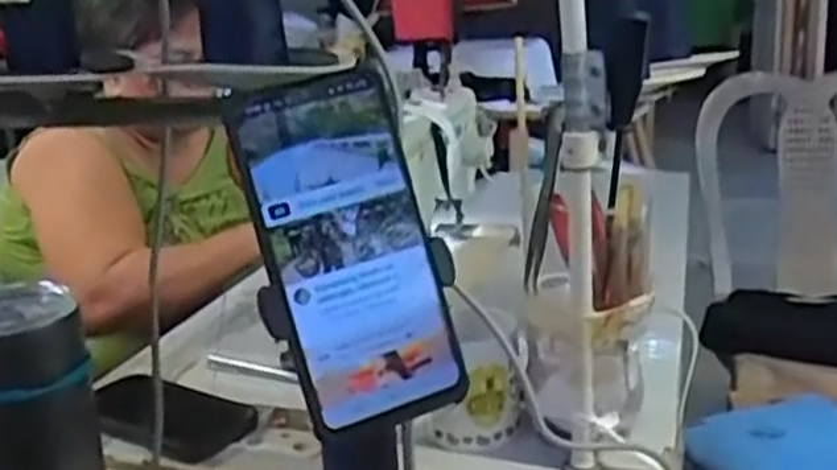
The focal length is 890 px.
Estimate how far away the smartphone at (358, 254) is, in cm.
42.5
